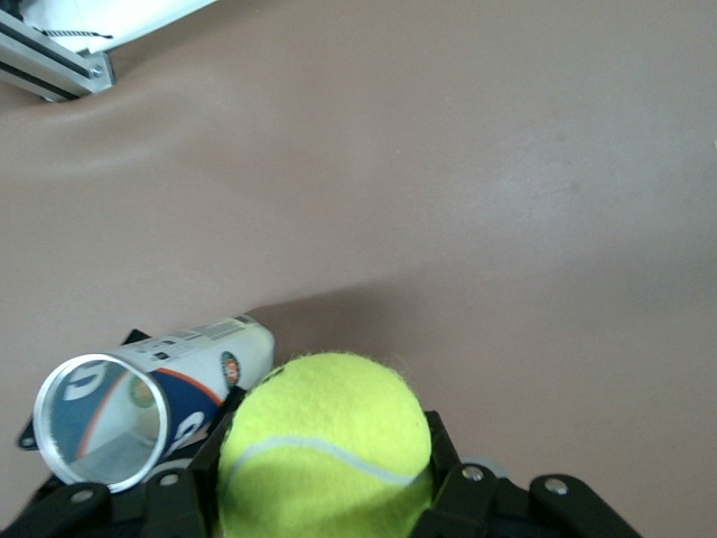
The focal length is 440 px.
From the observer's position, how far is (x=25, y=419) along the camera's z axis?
47.1cm

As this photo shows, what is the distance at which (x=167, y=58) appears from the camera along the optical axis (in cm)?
43.0

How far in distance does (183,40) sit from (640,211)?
1.524ft

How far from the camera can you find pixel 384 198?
41.3cm

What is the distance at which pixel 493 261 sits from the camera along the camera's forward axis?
0.404m

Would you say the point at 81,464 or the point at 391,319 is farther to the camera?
the point at 391,319

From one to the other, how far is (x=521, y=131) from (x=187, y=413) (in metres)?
0.356

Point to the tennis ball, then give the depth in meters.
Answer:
[325, 443], 0.124 meters

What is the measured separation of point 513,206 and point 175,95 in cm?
34.8

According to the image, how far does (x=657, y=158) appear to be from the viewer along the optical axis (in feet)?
1.259

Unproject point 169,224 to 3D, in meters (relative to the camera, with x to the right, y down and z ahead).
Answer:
(-0.194, -0.047, 0.439)

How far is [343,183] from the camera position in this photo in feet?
1.366

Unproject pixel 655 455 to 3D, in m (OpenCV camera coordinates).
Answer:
(0.272, 0.171, 0.397)

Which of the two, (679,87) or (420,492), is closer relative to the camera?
(420,492)

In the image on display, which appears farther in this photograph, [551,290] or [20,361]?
[20,361]

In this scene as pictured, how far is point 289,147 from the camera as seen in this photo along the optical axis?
1.379 feet

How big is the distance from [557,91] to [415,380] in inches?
11.73

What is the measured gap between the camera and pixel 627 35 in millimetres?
380
